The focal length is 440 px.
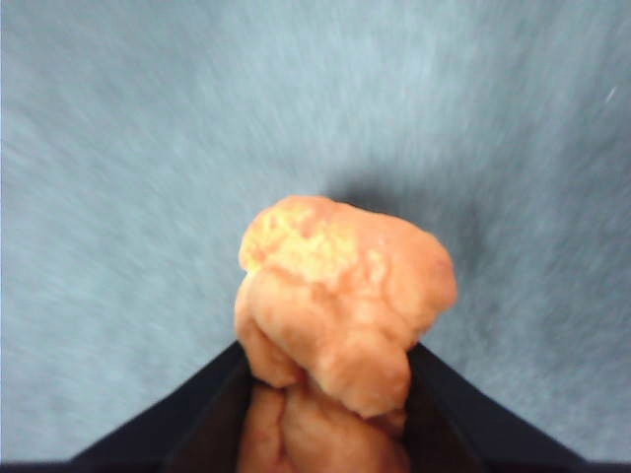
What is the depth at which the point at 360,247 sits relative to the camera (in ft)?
0.312

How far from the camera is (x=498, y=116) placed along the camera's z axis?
14.4cm

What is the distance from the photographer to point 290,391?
94mm

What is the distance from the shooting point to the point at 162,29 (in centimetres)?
16.0

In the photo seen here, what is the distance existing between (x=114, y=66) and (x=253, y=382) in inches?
4.95

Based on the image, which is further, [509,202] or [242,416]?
[509,202]

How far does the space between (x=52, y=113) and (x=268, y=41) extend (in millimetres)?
84

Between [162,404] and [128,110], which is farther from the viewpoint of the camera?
[128,110]

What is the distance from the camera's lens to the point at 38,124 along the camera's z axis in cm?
16.5

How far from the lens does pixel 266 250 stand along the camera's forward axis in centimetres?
9.9

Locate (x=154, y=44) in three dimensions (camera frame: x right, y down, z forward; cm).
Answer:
(-6.1, -6.8, 16.1)

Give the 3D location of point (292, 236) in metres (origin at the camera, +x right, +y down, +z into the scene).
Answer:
(-0.007, 0.000, 0.098)

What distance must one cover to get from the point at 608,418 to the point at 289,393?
0.104 m

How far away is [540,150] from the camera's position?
5.59 inches

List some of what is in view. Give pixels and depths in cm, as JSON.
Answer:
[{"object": "bread", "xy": [340, 297], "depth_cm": 9.2}]

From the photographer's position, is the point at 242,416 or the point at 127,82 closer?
the point at 242,416

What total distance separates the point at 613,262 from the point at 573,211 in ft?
0.064

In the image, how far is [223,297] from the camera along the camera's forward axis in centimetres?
15.2
